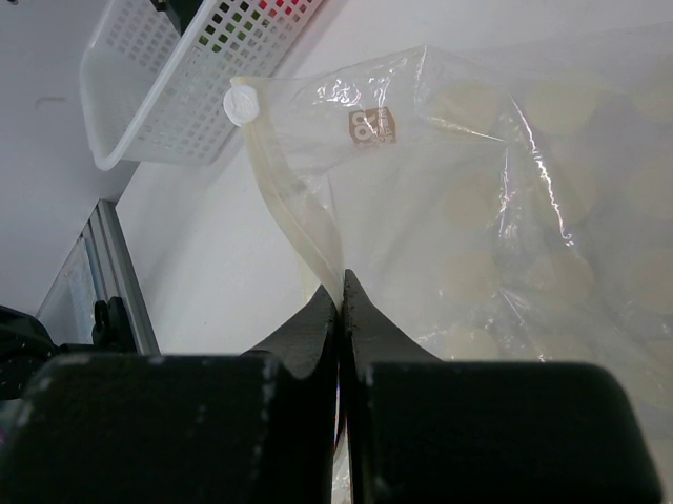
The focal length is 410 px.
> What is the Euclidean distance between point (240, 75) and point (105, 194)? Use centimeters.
Close to 38.4 centimeters.
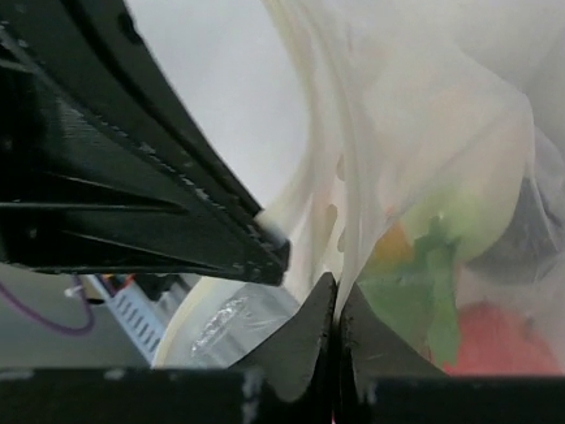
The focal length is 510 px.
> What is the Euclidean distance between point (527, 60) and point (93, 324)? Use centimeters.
Close to 49.6 centimeters.
